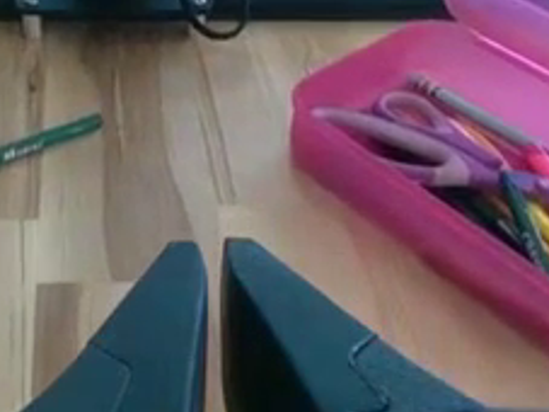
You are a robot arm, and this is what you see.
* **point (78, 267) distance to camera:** 0.36 metres
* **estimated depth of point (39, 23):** 0.47 metres
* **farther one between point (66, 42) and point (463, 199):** Point (66, 42)
